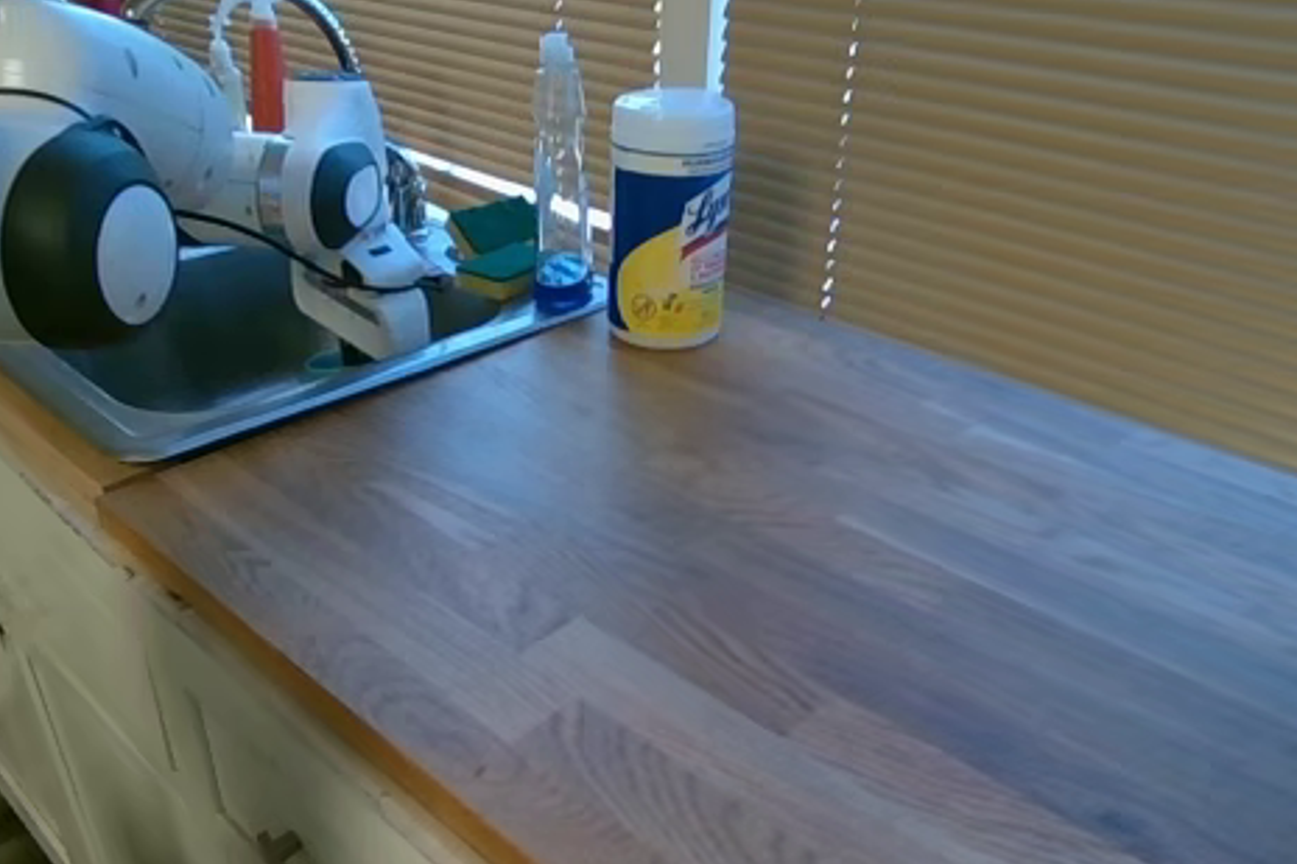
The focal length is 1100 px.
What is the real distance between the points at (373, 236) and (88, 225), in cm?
50.8
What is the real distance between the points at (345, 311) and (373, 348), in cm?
5.1
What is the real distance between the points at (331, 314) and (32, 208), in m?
0.594
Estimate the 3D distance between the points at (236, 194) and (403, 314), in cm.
17.9
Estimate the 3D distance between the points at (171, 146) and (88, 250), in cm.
16.3
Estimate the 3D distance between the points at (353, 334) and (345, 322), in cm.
1.6
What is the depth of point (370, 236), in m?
0.997
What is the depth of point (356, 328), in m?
1.055
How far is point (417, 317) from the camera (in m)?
1.006
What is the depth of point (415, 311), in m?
1.003
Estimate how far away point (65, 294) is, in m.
0.509
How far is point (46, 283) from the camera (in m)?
0.504
